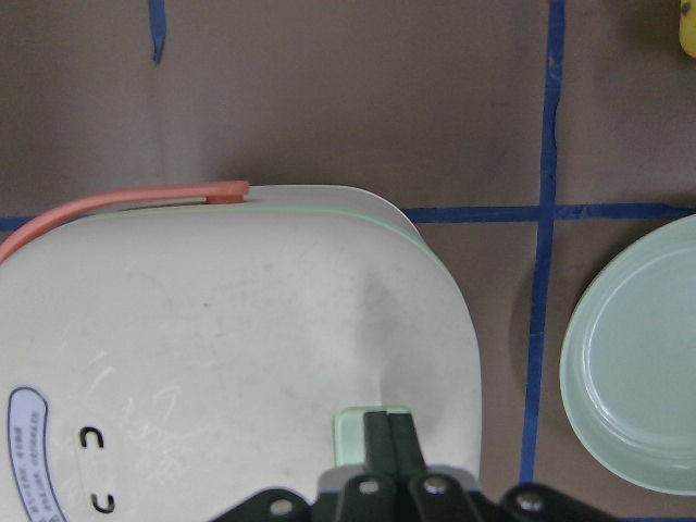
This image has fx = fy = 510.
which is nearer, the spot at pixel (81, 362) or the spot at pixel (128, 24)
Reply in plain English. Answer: Looks like the spot at pixel (81, 362).
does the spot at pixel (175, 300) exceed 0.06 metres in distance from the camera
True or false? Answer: true
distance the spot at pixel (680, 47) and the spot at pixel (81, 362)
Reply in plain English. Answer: Roughly 0.356 metres in a straight line.
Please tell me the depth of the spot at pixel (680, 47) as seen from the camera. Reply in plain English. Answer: 0.301 metres, roughly.
